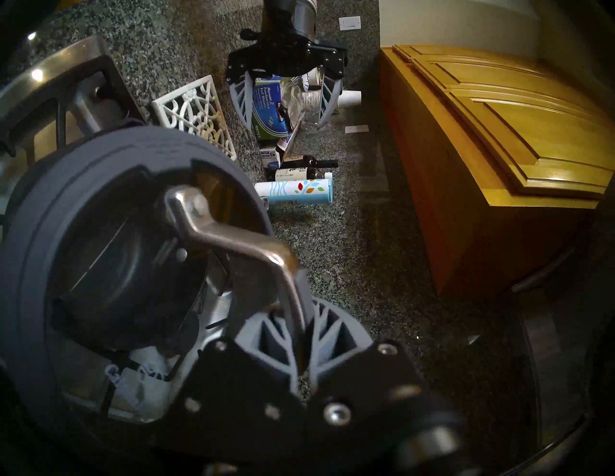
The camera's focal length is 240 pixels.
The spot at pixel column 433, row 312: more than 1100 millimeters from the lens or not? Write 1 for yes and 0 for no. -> 0
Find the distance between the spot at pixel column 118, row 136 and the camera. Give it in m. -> 0.062 meters.
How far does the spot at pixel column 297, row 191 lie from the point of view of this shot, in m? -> 0.617 meters.
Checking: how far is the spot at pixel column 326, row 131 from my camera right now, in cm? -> 112.1 centimeters.
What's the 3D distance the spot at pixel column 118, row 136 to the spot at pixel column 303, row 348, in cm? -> 9.7 centimeters.
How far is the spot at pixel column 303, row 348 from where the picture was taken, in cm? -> 9.0 centimeters.
